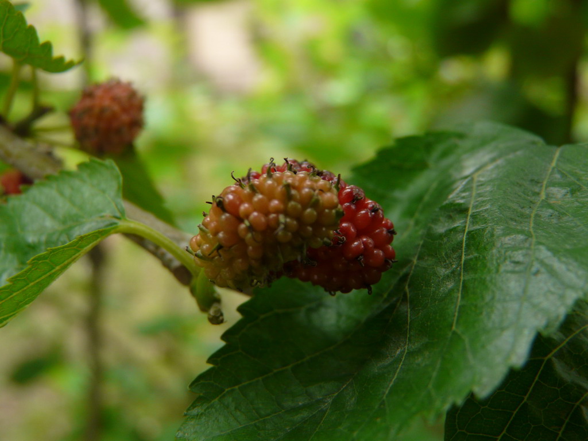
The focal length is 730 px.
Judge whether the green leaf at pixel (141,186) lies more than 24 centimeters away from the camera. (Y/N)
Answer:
N
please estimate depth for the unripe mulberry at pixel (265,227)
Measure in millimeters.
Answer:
About 77 millimeters from the camera.
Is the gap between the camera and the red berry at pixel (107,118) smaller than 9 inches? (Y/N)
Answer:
Y
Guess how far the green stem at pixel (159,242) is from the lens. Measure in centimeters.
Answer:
8.9 centimeters or so.
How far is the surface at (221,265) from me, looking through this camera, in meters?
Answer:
0.080 meters, roughly.
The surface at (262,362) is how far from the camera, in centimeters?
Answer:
Looks like 8.7 centimeters.
